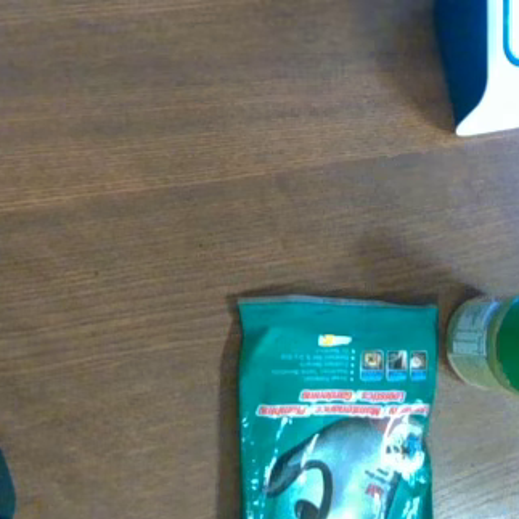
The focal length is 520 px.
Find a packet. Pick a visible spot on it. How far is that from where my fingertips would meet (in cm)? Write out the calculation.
Where the fingertips would meet: at (268, 474), depth ≈ 9.5 cm
Packet: at (338, 354), depth ≈ 34.0 cm
Forward = object depth − fingertip depth = 34.0 − 9.5 = 24.5 cm
Right of the fingertips ≈ 4.3 cm
Down from the fingertips ≈ 0.8 cm
Total distance = √(forward² + right² + down²) = √(24.5² + 4.3² + 0.8²) = 24.9 cm
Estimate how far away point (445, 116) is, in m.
0.392
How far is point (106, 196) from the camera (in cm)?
33.1
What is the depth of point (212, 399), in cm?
33.8
